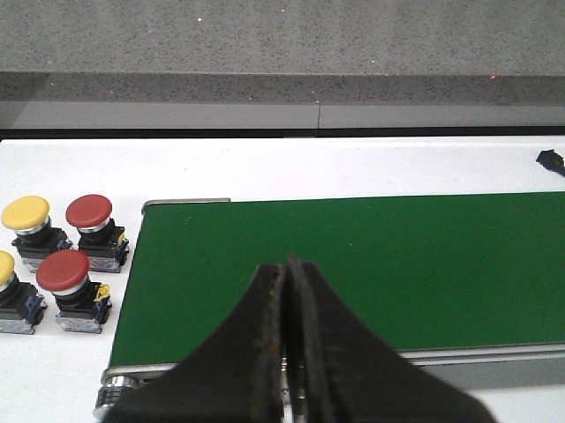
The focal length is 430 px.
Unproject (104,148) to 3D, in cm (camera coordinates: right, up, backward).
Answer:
(-22.8, 5.6, -55.7)

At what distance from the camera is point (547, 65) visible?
54.4cm

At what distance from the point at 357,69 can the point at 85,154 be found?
354mm

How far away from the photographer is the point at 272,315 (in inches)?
3.37

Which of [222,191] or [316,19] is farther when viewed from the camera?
[316,19]

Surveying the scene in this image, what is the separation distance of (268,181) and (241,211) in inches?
5.32

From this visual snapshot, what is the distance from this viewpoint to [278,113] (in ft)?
1.841

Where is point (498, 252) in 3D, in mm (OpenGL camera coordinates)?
(178, -50, -362)

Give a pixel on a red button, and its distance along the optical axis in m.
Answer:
(88, 212), 0.376 m

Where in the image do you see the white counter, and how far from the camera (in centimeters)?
(52, 379), 34.4 centimeters

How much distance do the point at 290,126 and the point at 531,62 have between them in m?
0.314

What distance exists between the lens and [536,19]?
0.646 metres

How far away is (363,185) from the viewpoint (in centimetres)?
51.9

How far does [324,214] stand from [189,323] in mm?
150

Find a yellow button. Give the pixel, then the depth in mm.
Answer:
[26,212], 373 mm

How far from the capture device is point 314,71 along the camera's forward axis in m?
0.520

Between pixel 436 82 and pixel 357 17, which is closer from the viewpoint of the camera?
pixel 436 82

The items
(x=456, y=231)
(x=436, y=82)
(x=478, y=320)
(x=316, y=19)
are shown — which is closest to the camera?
(x=478, y=320)

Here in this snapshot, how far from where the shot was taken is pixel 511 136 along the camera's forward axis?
59.6 cm

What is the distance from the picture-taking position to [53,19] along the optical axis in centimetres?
60.3
